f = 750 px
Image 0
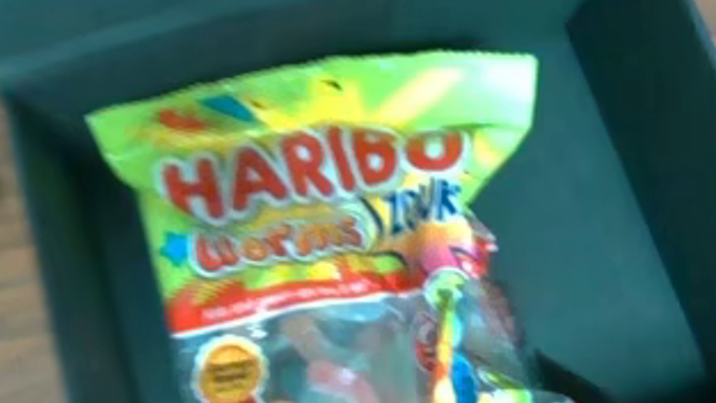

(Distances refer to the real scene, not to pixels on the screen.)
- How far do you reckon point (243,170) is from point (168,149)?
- My estimate is 26 mm.
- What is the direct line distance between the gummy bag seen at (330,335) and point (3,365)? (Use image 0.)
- Straight line: 119 mm.
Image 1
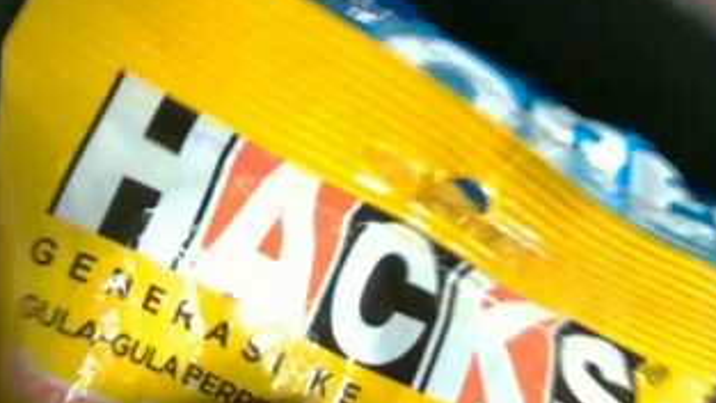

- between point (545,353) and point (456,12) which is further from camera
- Point (456,12) is further.
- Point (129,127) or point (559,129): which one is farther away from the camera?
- Probably point (559,129).
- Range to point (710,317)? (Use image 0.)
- 252 mm from the camera.
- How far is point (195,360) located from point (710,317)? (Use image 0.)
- I get 171 mm.
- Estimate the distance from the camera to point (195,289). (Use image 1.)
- It's about 92 mm away.
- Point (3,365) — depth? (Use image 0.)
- 256 mm from the camera.
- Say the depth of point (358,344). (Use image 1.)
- Maybe 98 mm.
